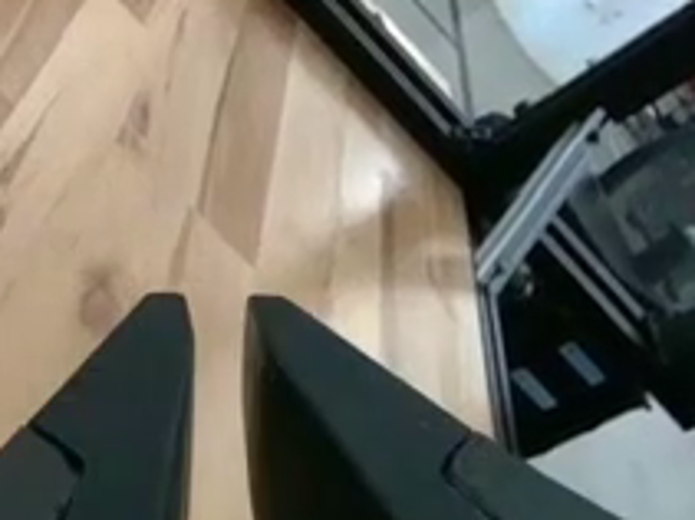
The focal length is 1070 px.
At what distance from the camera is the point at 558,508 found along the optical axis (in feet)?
0.228

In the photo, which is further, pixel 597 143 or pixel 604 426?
pixel 604 426

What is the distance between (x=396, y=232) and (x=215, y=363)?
26.4cm

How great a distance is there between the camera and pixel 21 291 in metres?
0.337

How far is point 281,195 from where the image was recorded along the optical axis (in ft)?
1.792

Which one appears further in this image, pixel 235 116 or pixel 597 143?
pixel 597 143

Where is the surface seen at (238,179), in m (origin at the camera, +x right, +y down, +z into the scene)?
(-0.053, -0.039, 0.516)

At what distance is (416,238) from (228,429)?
0.303 m

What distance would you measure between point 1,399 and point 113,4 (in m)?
0.270

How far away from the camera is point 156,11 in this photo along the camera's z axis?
1.802 ft

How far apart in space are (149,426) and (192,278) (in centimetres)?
36.0

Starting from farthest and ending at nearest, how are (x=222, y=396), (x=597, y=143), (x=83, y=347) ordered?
(x=597, y=143)
(x=222, y=396)
(x=83, y=347)

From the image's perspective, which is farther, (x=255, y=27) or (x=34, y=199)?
(x=255, y=27)

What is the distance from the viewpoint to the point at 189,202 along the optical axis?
462 mm

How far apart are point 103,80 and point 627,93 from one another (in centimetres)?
42.0

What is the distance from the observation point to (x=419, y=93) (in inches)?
31.06

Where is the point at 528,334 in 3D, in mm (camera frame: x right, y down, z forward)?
(129, 53, 843)

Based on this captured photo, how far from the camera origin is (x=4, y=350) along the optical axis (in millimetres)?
315

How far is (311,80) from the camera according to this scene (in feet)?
2.233

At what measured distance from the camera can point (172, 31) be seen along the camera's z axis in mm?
552

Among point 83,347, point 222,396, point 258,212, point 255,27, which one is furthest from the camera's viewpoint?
point 255,27

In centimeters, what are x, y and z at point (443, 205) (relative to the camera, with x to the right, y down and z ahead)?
(6.2, -3.8, 75.6)

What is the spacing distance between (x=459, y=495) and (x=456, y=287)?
612 millimetres
